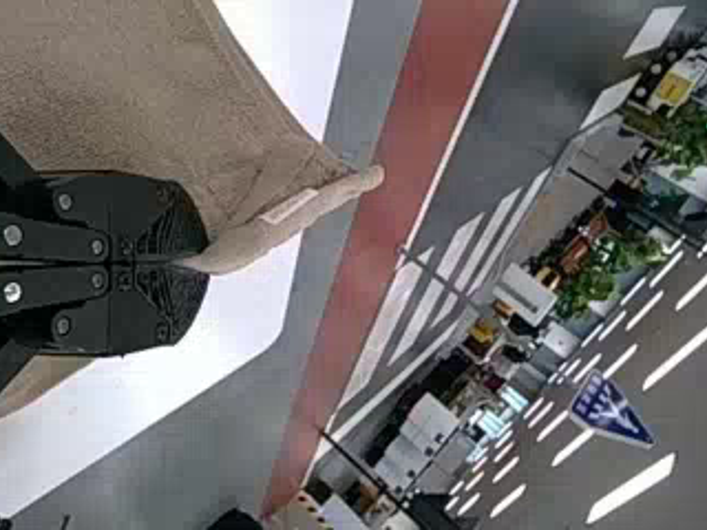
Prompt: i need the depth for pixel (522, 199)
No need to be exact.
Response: Approximately 587cm.

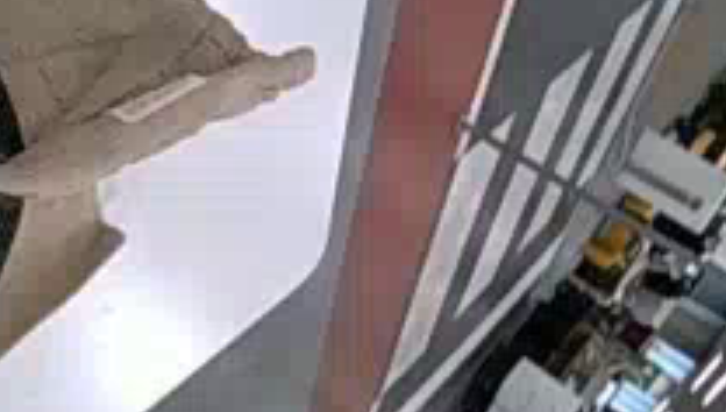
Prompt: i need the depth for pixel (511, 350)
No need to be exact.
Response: Approximately 880cm.

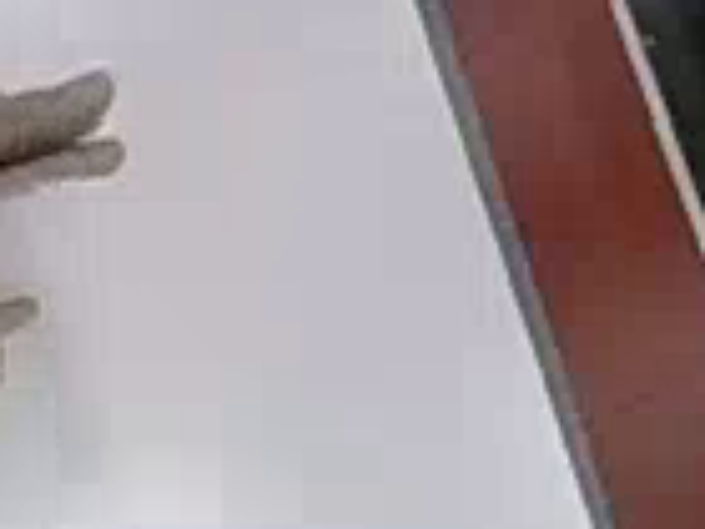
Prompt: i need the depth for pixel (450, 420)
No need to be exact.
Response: Approximately 45cm.

